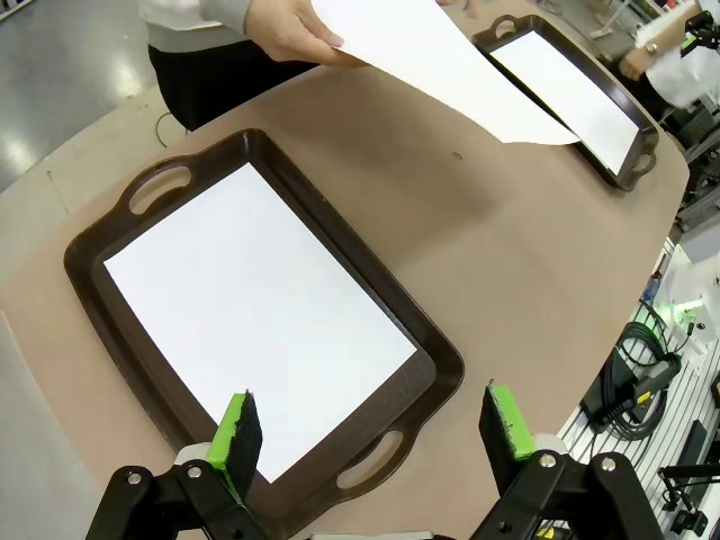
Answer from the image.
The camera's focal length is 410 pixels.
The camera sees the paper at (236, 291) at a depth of 42 centimeters.
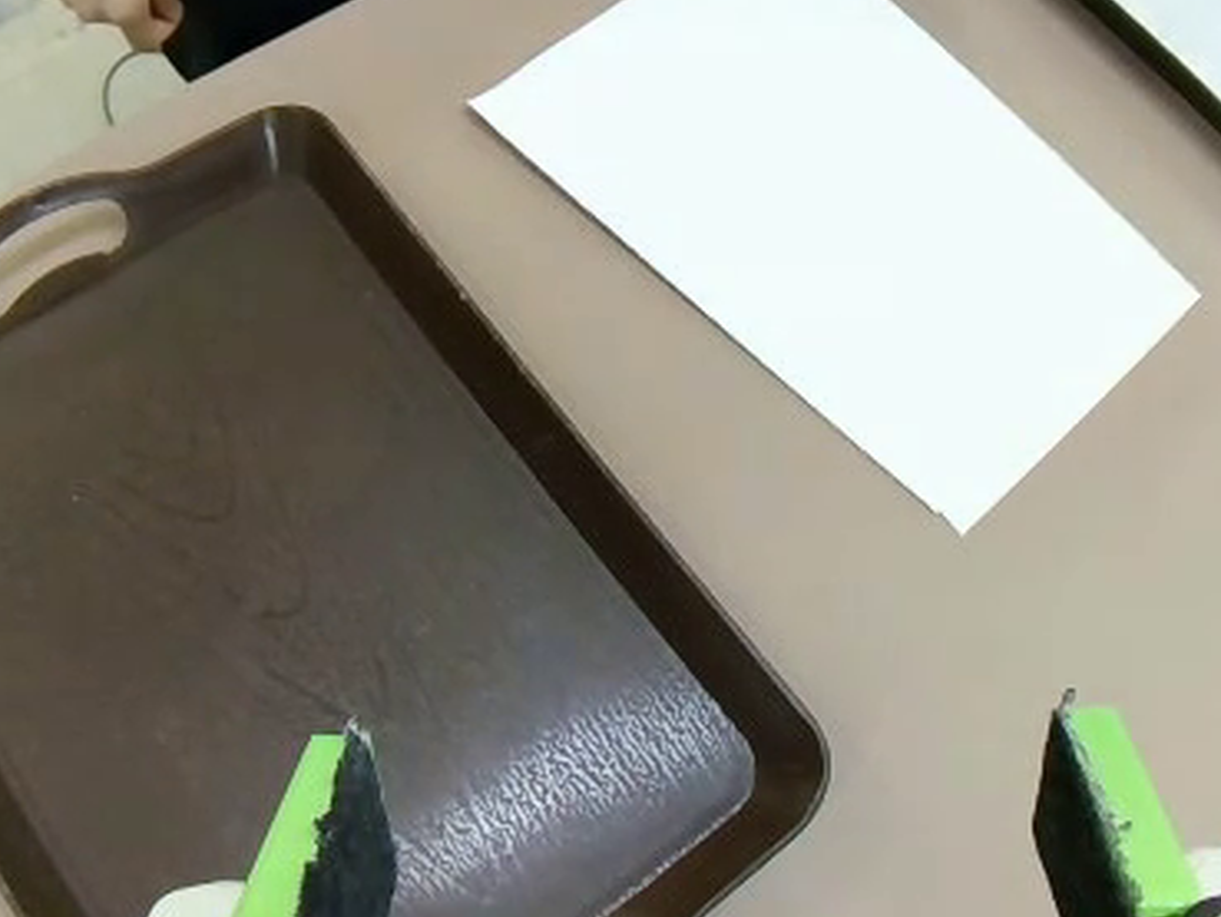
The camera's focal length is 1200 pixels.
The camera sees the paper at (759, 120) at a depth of 60 centimeters.
